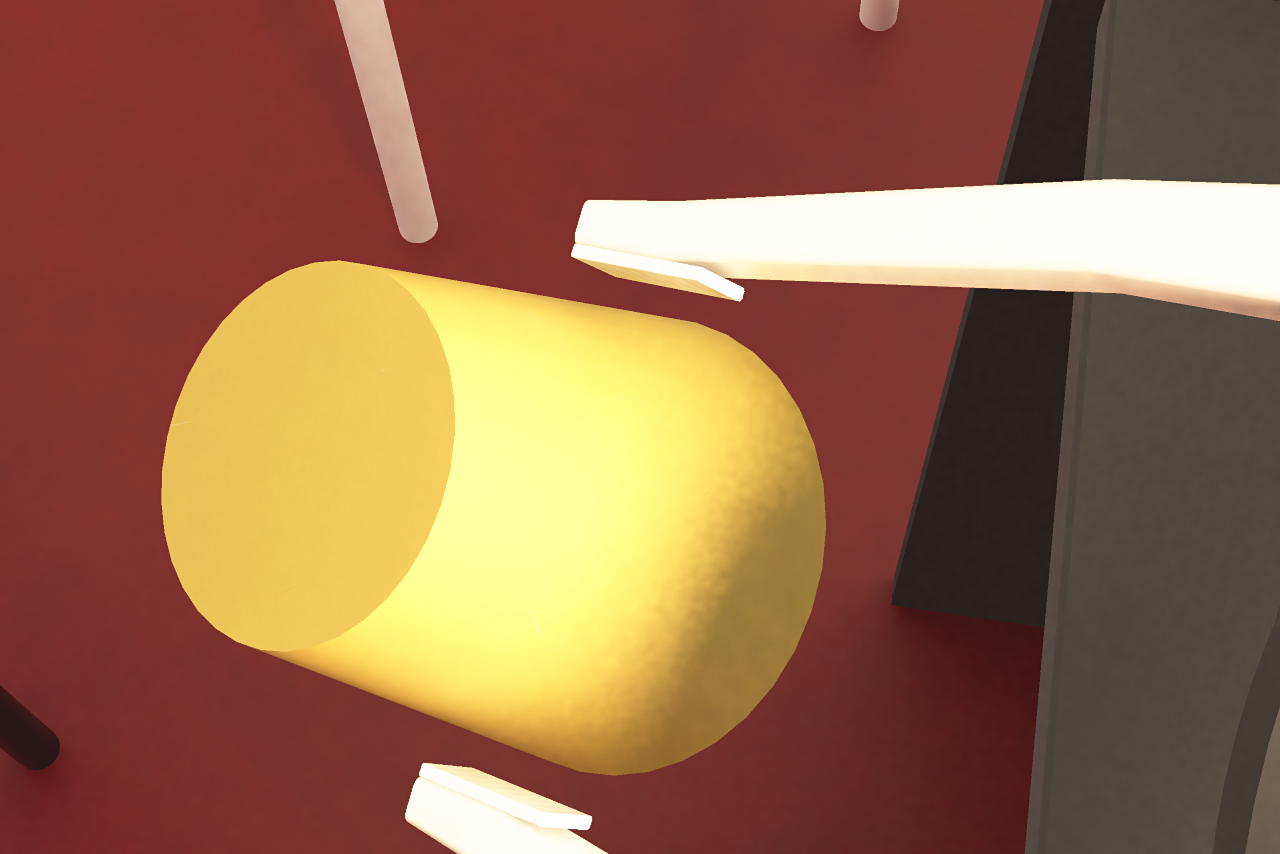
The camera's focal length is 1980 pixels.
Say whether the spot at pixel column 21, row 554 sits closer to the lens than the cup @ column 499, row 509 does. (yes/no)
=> no
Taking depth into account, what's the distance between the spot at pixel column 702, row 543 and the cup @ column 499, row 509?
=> Roughly 40 millimetres.
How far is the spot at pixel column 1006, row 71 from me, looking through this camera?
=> Close to 1461 millimetres.
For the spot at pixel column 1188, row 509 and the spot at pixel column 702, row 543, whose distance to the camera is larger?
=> I'd go with the spot at pixel column 1188, row 509.
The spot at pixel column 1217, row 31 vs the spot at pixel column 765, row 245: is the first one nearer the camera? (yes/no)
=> no
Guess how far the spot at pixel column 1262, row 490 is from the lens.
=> The spot at pixel column 1262, row 490 sits about 538 millimetres away.
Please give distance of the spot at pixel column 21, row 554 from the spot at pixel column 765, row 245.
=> About 1148 millimetres.
